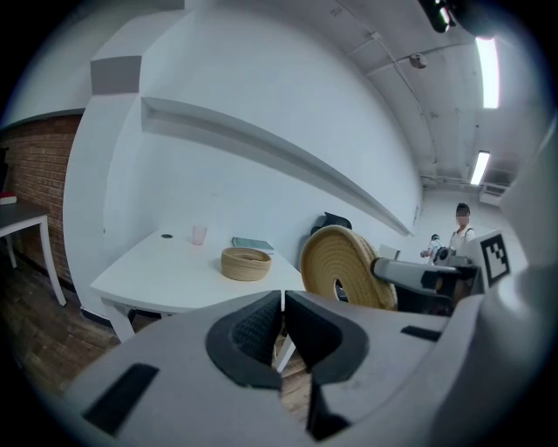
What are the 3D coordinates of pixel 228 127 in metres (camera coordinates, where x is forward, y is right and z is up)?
(0.695, -0.328, 0.608)

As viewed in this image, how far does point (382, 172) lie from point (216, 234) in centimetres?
187.6

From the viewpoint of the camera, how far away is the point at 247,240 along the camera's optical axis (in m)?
0.879

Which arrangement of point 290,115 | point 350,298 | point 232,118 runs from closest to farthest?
point 350,298 → point 232,118 → point 290,115

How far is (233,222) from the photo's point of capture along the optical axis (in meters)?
0.856

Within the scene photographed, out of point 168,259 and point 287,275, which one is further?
point 287,275

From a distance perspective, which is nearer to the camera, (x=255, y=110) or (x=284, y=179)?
(x=255, y=110)

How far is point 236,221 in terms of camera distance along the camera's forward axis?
0.866 m

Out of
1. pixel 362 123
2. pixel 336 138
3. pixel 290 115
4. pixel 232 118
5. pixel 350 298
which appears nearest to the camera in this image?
pixel 350 298

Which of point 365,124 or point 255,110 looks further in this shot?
point 365,124

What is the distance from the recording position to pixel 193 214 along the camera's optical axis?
0.736 m

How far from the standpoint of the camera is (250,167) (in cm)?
83.2

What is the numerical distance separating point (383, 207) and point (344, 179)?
913mm

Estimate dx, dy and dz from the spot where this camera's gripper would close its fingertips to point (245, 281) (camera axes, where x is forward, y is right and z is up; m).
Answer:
(0.360, -0.143, -0.172)

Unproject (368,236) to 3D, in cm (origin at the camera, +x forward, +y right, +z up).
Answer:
(166.5, 124.7, -18.9)

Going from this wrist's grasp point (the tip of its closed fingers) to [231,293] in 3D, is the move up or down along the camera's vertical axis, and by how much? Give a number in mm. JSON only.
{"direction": "down", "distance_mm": 176}

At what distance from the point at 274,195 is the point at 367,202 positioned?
1289 mm

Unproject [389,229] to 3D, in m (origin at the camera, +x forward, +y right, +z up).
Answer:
(2.027, 2.008, -0.117)

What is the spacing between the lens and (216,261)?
555mm

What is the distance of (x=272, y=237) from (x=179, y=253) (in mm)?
644

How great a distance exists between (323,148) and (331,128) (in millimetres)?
213

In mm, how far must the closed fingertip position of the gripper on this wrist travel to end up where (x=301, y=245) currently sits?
1063

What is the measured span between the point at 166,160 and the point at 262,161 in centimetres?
62.2

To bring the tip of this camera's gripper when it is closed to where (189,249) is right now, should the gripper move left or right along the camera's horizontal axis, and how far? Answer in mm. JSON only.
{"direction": "left", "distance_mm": 464}

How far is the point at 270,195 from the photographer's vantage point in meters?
0.936

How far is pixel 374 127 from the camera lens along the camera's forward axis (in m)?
1.135

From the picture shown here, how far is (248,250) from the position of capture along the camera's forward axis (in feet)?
1.912
